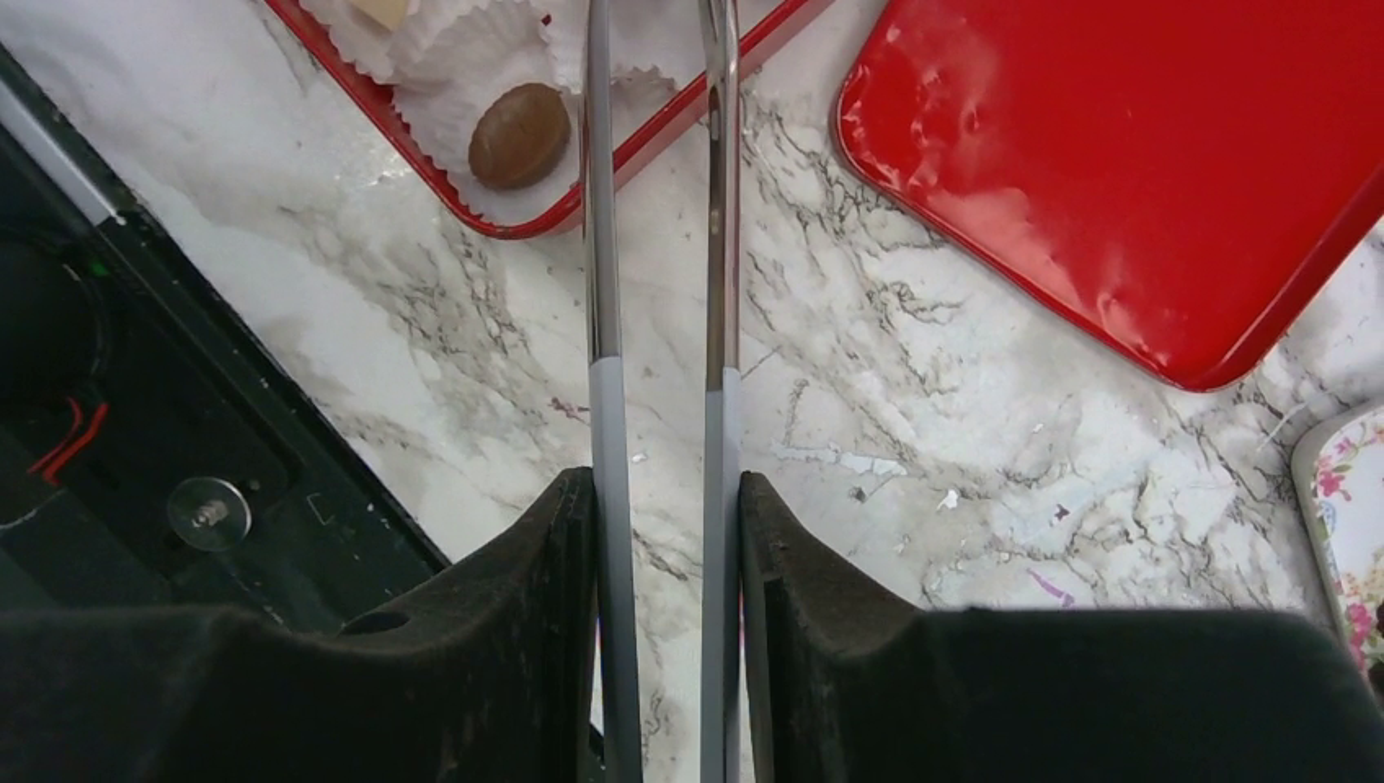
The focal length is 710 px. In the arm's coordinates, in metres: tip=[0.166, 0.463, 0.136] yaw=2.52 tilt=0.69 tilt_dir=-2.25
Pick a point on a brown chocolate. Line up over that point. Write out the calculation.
Brown chocolate: pixel (521, 137)
Spot straight below the gripper: (669, 387)
Error right in the picture ≈ -0.045 m
Error up in the picture ≈ 0.086 m
Picture right, in the arm's axes = (cos(yaw), sin(yaw)) = (cos(2.52), sin(2.52)) = (-0.813, 0.582)
Picture up, in the arm's axes = (-sin(yaw), cos(yaw)) = (-0.582, -0.813)
Move = error right * picture right + error up * picture up = -0.045 * (-0.813, 0.582) + 0.086 * (-0.582, -0.813) = (-0.013, -0.096) m
New position = tip + move = (0.166, 0.463) + (-0.013, -0.096) = (0.153, 0.367) m
Distance to move = sqrt((-0.013)^2 + (-0.096)^2) = 0.097 m
Already lined up (within 0.02 m)? 0.097 >= 0.02, so no
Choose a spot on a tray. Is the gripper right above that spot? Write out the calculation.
Tray: pixel (1131, 142)
Spot straight below the gripper: (669, 387)
Error right in the picture ≈ 0.163 m
Error up in the picture ≈ 0.086 m
Picture right, in the arm's axes = (cos(yaw), sin(yaw)) = (cos(2.52), sin(2.52)) = (-0.813, 0.582)
Picture up, in the arm's axes = (-sin(yaw), cos(yaw)) = (-0.582, -0.813)
Move = error right * picture right + error up * picture up = 0.163 * (-0.813, 0.582) + 0.086 * (-0.582, -0.813) = (-0.183, 0.025) m
New position = tip + move = (0.166, 0.463) + (-0.183, 0.025) = (-0.017, 0.488) m
Distance to move = sqrt((-0.183)^2 + 0.025^2) = 0.185 m
Lined up (within 0.02 m)? 0.185 >= 0.02, so no
